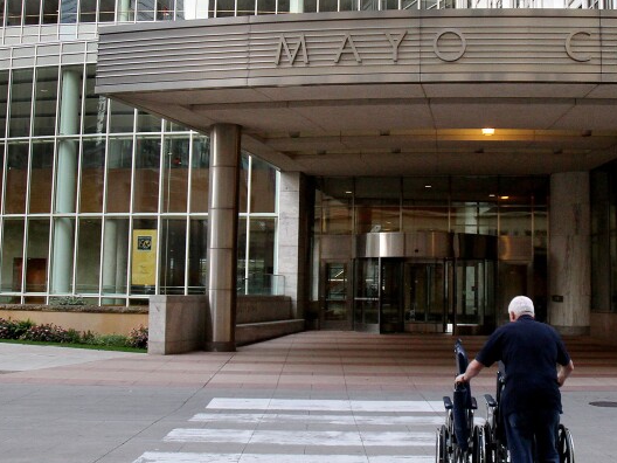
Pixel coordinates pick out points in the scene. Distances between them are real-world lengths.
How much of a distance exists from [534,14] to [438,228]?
15360 millimetres

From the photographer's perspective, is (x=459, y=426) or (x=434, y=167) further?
(x=434, y=167)

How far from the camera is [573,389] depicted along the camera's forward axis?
14.3 meters

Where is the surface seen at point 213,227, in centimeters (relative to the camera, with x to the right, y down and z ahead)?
(-245, -10, 2077)

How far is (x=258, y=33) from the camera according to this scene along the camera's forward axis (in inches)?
663

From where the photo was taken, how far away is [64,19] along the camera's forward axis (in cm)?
3622

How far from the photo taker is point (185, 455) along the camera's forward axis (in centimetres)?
853

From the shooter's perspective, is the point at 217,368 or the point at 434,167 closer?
the point at 217,368

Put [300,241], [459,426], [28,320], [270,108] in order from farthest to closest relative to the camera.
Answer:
[300,241]
[28,320]
[270,108]
[459,426]

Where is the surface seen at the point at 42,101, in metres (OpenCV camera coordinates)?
(-10.65, -5.22, 32.66)

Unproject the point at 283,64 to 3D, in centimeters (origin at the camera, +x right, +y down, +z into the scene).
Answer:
(-51, -343, 1658)

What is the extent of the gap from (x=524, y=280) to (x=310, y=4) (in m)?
15.7

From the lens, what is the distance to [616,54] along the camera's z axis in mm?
15444

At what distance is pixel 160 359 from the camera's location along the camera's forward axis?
1884 cm

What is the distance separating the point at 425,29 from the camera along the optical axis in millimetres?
15939

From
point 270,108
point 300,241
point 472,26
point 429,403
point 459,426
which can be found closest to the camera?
point 459,426

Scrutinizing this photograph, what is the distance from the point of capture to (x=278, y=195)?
99.8 ft

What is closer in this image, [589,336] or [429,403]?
[429,403]

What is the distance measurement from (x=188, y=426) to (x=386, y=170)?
770 inches

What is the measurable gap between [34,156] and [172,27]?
16.9 meters

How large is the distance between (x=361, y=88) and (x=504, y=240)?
15.0 metres

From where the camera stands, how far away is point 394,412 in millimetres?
11716

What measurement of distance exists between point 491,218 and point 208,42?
16.3m
